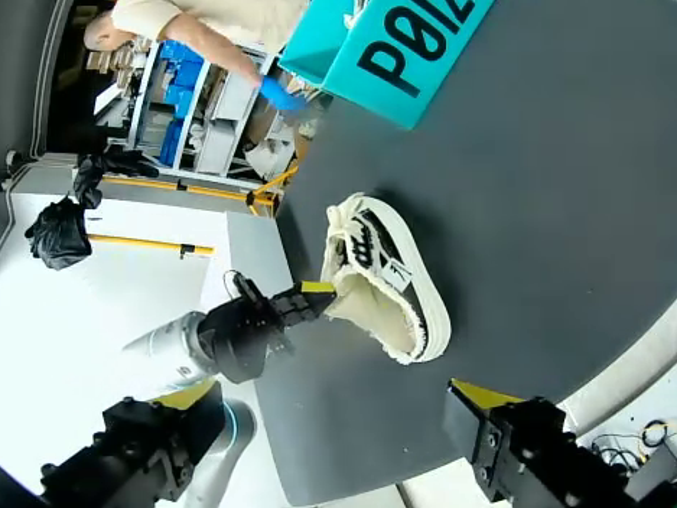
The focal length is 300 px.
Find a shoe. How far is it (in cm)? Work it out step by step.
Pixel: (373, 264)
Endpoints: (331, 305), (422, 263)
Apparent span = √((422 − 331)² + (305 − 263)²) = 100 px
Real span ≈ 12.4 cm
Depth = focal length × real span ÷ apparent span = 300 × 12.4 ÷ 100 = 37.2 cm
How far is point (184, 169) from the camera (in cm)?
220.7
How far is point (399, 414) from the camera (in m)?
0.378
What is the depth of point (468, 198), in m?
0.318
